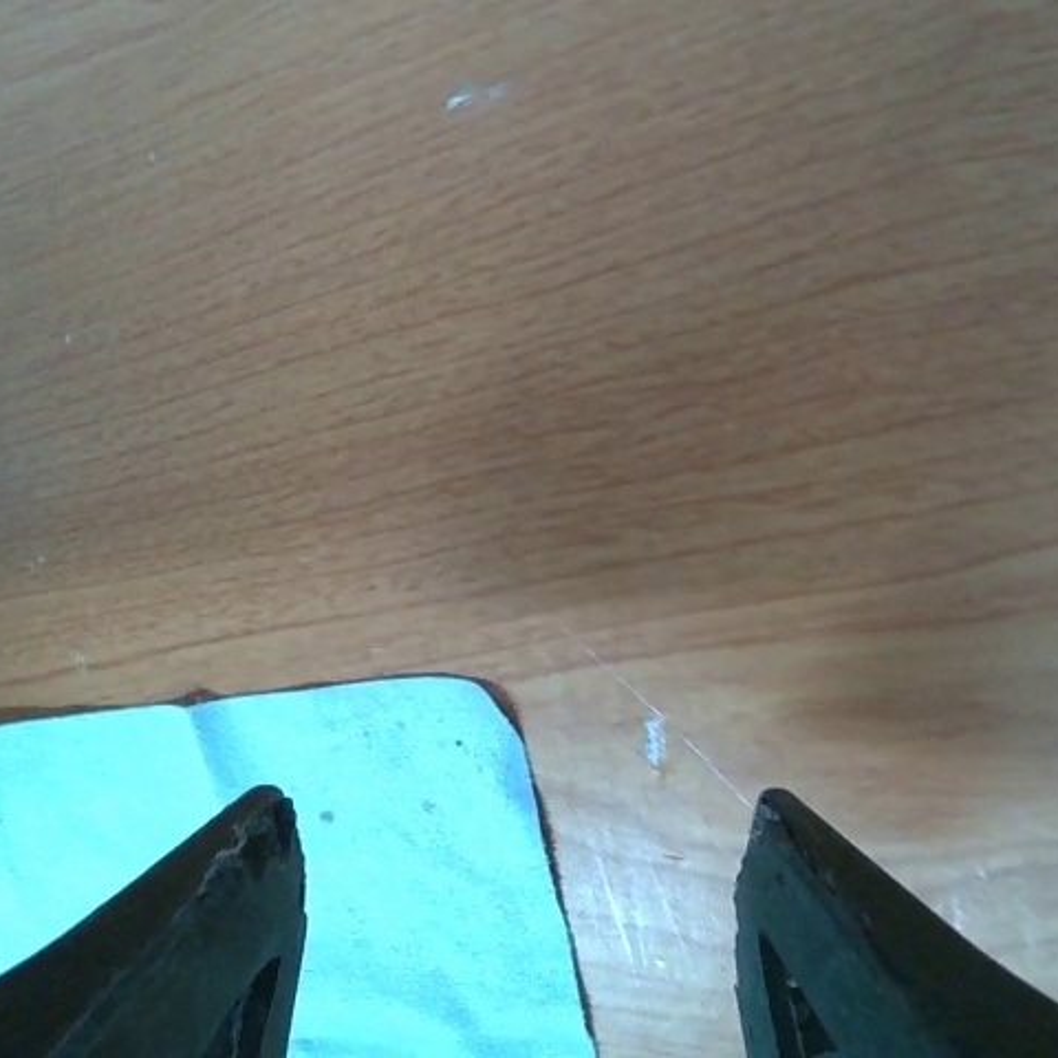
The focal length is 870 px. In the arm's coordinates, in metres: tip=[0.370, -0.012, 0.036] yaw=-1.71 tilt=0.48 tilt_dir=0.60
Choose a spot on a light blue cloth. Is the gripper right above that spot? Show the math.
Light blue cloth: at (435, 937)
Where the gripper would land: (584, 733)
Error right in the image ≈ -0.024 m
Error up in the image ≈ -0.038 m
Image right, in the arm's axes = (cos(yaw), sin(yaw)) = (cos(-1.71), sin(-1.71)) = (-0.139, -0.990)
Image up, in the arm's axes = (-sin(yaw), cos(yaw)) = (0.990, -0.139)
Move = error right * image right + error up * image up = -0.024 * (-0.139, -0.990) + (-0.038) * (0.990, -0.139) = (-0.034, 0.029) m
New position = tip + move = (0.370, -0.012) + (-0.034, 0.029) = (0.336, 0.017) m
Length of the move = sqrt((-0.034)^2 + 0.029^2) = 0.045 m
Lined up (within 0.02 m)? 0.045 >= 0.02, so no
